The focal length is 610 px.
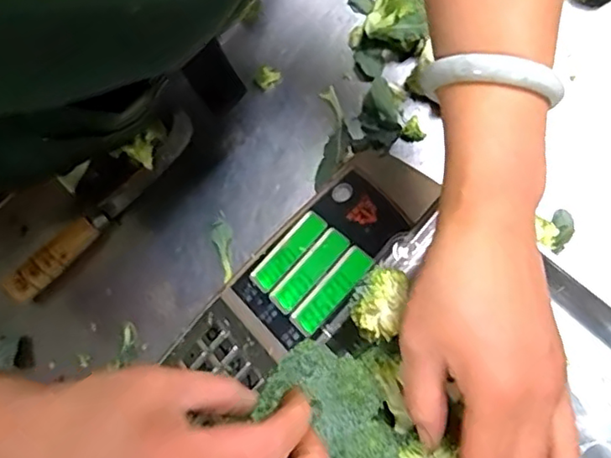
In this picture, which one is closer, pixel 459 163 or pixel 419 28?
pixel 459 163

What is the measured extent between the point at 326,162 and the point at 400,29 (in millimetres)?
131

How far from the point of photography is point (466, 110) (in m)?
0.271

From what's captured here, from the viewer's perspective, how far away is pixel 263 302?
47.2cm

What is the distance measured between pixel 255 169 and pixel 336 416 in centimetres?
27.7

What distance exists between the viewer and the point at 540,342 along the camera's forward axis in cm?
26.5

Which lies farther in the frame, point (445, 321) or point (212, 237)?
point (212, 237)

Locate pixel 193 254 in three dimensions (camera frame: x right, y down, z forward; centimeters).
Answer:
(-9.3, 2.1, 53.5)

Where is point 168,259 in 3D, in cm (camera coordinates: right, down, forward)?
(-11.4, 2.5, 54.0)

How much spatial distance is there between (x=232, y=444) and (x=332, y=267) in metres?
0.204

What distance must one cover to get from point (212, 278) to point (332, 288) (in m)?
0.122

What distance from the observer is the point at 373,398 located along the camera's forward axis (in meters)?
0.319

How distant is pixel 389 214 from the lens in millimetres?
453

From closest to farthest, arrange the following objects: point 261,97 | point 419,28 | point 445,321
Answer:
1. point 445,321
2. point 419,28
3. point 261,97

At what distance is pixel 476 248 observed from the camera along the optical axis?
26.8 cm

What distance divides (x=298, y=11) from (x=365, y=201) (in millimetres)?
215

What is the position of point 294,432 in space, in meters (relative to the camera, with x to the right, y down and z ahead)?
(-0.004, 0.093, 0.286)

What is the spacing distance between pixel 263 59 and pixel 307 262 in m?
0.208

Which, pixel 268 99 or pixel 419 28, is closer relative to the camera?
pixel 419 28

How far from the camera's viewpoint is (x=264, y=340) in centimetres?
45.6

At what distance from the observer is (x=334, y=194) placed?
0.494 metres

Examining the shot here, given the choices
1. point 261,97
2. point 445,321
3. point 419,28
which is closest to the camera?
point 445,321

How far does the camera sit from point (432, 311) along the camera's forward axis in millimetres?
272
